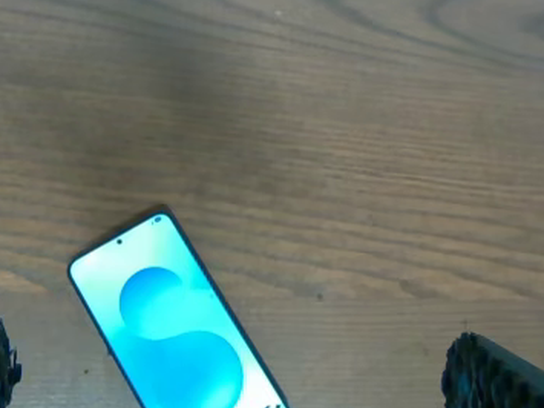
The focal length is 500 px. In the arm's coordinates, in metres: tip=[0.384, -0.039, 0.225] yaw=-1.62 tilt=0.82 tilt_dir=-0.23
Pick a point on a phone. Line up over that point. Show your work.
Phone: at (189, 361)
Spot straight below the gripper: (154, 362)
Error right in the image ≈ 0.021 m
Error up in the image ≈ 0.001 m
Image right, in the arm's axes = (cos(yaw), sin(yaw)) = (cos(-1.62), sin(-1.62)) = (-0.049, -0.999)
Image up, in the arm's axes = (-sin(yaw), cos(yaw)) = (0.999, -0.049)
Move = error right × image right + error up × image up = 0.021 × (-0.049, -0.999) + 0.001 × (0.999, -0.049) = (0.000, -0.021) m
Target = tip + move = (0.384, -0.039) + (0.000, -0.021) = (0.384, -0.060) m
Length of the move = √(0.000² + (-0.021)²) = 0.021 m
Lined up to begin with (within 0.02 m)? 0.021 ≥ 0.02, so no
